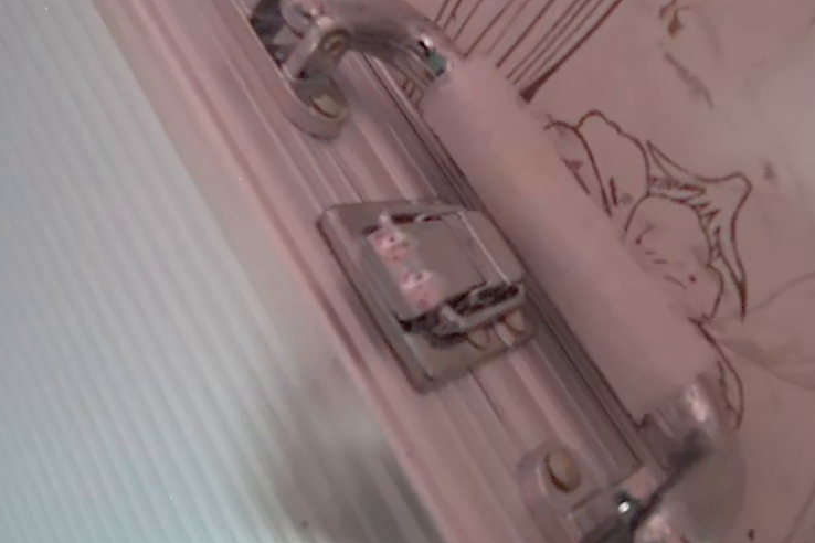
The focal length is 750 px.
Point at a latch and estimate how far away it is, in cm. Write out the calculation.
Position in the image: (432, 267)
Edges: (392, 201), (487, 359)
Apparent span = √((487 - 392)² + (359 - 201)²) = 184 px
Physical span ≈ 2.7 cm
Depth = focal length × physical span / apparent span = 750 × 2.7 / 184 = 11.0 cm
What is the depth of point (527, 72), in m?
0.151
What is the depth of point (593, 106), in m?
0.144
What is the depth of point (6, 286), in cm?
15.1
